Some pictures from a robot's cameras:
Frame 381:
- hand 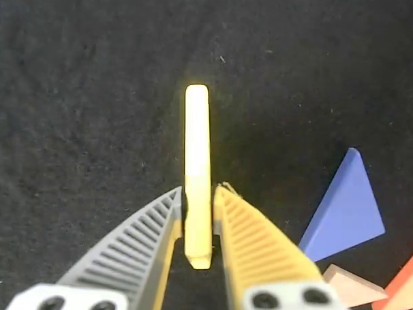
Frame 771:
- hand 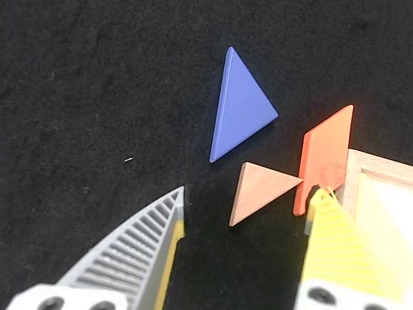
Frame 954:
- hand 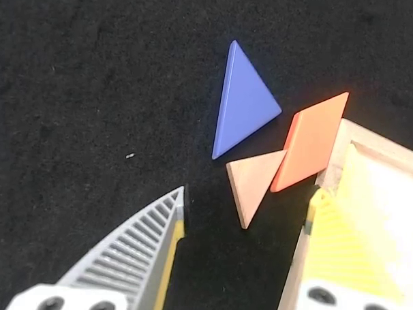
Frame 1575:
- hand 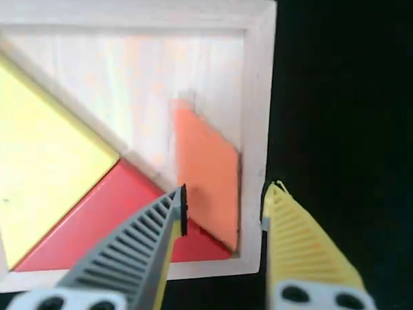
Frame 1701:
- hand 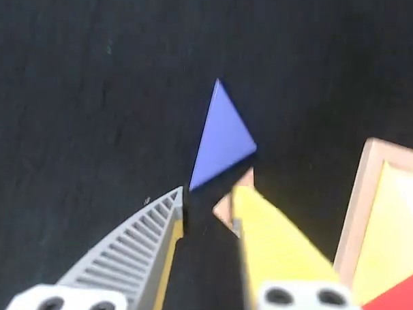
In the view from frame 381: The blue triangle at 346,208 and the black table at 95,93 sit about 11.5 cm from each other.
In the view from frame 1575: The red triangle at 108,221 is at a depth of 13.2 cm.
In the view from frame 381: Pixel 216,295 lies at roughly 16.3 cm from the camera.
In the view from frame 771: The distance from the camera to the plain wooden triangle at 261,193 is 17.1 cm.
